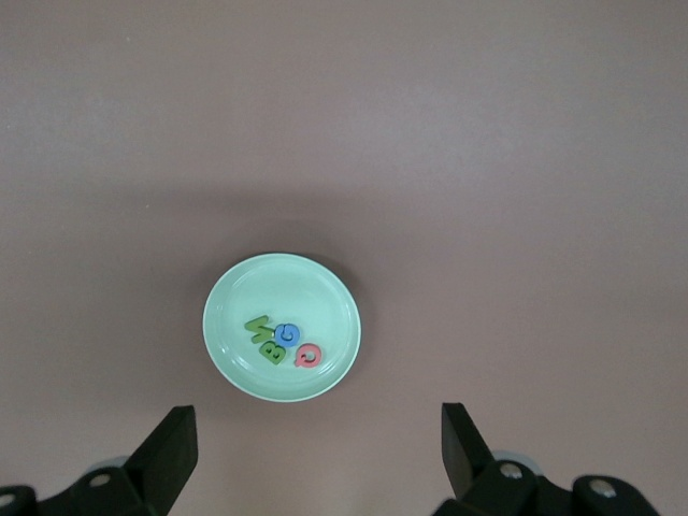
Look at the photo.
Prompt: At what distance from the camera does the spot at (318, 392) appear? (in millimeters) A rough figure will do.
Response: 538 mm

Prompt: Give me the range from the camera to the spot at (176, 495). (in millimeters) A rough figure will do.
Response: 127 mm

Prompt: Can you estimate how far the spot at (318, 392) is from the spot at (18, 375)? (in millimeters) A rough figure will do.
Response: 424 mm

